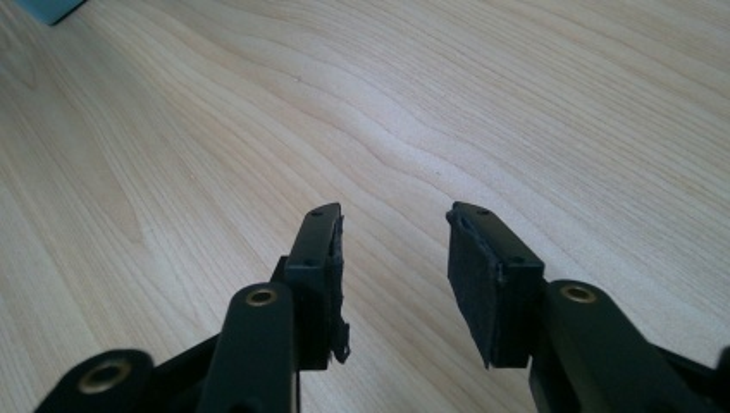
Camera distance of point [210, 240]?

I'd say 0.17 m.

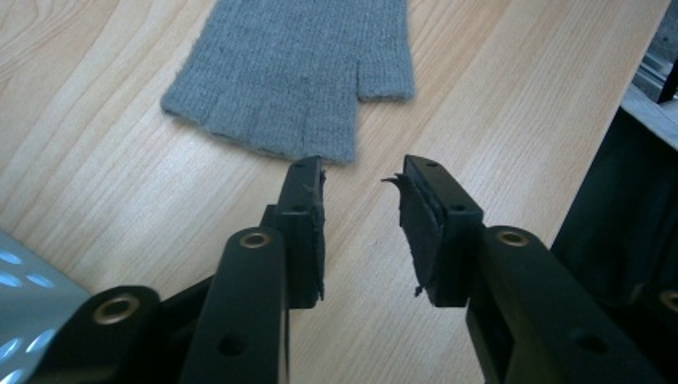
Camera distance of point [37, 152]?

I'd say 0.16 m.

